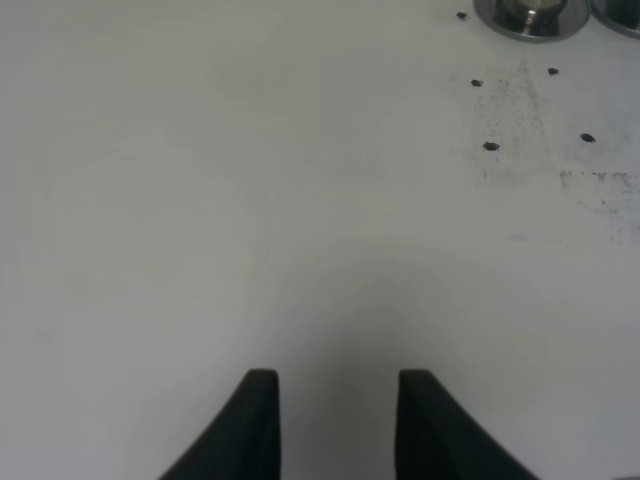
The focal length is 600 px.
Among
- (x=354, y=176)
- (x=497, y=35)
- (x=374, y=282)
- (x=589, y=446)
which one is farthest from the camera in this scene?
(x=497, y=35)

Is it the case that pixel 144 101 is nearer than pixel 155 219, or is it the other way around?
pixel 155 219

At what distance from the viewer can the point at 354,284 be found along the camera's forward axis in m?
0.346

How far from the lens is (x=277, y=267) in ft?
1.148

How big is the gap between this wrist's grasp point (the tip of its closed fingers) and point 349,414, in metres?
0.190

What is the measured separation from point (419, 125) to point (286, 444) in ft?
0.755

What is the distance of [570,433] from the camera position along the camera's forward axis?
304 millimetres

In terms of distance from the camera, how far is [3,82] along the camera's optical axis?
1.405ft

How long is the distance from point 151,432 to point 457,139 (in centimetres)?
26.2

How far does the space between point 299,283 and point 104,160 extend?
0.505ft

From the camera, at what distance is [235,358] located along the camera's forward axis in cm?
31.9

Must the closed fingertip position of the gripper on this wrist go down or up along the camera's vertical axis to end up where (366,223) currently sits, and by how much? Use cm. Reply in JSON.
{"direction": "up", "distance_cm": 4.3}

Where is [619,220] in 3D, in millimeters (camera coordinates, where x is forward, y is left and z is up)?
(376, -181, 14)

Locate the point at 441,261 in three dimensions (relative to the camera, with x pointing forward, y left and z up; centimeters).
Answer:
(35.6, -6.8, -1.0)

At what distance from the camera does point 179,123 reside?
41.0cm

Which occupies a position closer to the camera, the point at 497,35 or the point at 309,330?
the point at 309,330

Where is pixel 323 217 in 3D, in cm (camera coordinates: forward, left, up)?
(37.1, 0.1, 1.6)

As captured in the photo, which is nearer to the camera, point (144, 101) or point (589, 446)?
point (589, 446)

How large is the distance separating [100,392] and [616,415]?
0.260 meters

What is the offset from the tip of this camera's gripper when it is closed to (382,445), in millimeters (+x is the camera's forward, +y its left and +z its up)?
(174, -24, -68)

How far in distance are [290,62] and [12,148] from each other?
0.646 ft

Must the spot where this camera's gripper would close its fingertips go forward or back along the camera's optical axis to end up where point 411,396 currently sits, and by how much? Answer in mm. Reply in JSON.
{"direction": "back", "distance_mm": 18}

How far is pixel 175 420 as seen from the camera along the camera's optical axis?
0.301 meters

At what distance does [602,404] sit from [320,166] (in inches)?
8.34

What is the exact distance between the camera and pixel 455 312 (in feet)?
1.110

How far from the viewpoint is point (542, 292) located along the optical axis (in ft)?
1.137

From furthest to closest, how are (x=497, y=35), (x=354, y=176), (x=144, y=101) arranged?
1. (x=497, y=35)
2. (x=144, y=101)
3. (x=354, y=176)
